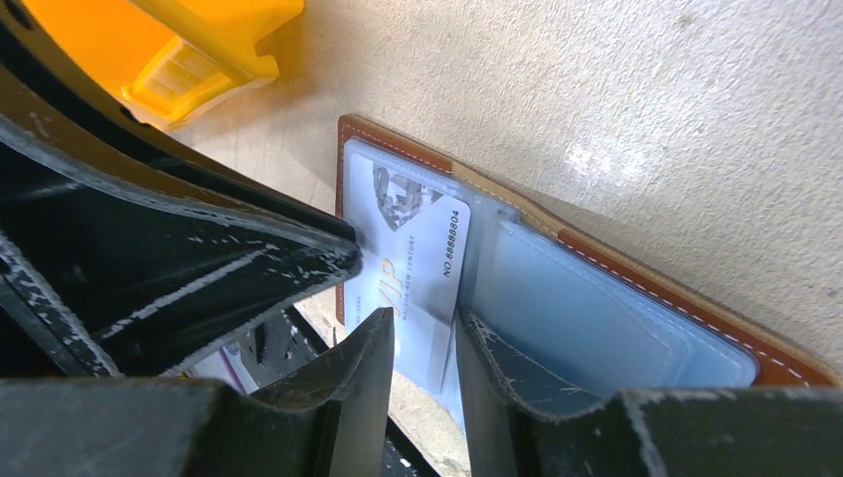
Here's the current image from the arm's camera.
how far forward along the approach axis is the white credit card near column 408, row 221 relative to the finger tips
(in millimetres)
24 mm
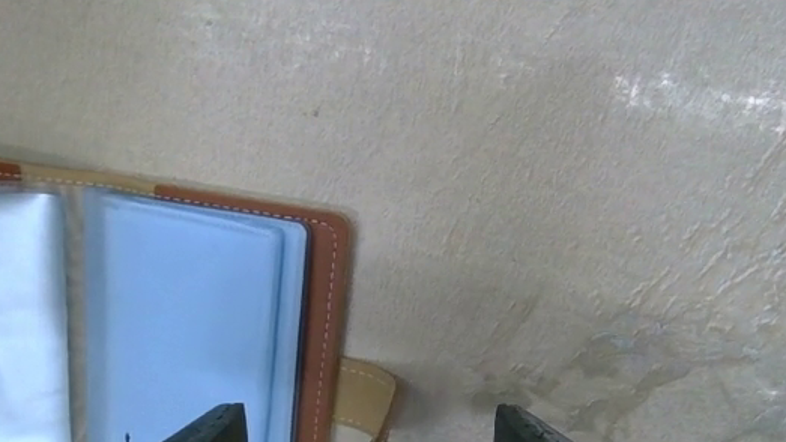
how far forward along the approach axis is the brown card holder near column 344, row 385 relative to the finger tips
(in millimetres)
34 mm
